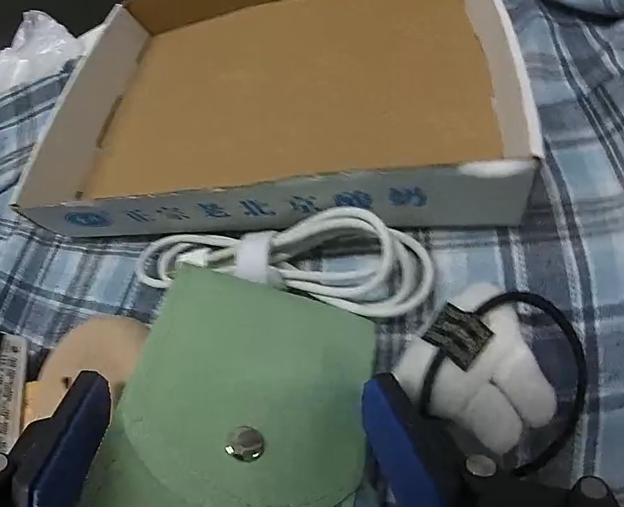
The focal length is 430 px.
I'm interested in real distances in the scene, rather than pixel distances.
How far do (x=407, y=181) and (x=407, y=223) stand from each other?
0.095ft

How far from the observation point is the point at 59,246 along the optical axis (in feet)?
0.741

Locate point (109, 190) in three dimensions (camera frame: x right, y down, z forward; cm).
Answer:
(-11.4, -3.7, 22.4)

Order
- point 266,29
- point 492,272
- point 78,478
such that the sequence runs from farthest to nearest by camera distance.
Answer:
point 266,29, point 492,272, point 78,478

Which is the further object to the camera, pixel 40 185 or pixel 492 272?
pixel 40 185

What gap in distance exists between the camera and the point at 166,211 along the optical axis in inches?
6.64

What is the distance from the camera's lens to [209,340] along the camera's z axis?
0.118 metres

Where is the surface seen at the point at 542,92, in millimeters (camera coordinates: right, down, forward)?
(111, -74, 171)

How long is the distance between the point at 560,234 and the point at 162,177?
7.43 inches

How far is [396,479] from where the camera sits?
85mm

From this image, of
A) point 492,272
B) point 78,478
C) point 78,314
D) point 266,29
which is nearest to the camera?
point 78,478

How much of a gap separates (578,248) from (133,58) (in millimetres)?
299

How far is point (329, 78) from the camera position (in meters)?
0.208

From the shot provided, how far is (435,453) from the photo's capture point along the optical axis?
3.11 inches

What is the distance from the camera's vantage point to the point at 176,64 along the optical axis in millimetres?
260

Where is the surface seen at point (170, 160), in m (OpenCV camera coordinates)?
(-0.075, -0.051, 0.218)

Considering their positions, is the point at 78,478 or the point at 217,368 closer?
the point at 78,478

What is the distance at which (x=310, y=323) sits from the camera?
133 millimetres

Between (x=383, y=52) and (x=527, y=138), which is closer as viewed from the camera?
(x=527, y=138)

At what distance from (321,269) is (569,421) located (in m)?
0.106

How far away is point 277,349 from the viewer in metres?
0.122

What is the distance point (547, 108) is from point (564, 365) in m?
0.112

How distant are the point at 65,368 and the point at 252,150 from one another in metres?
0.130
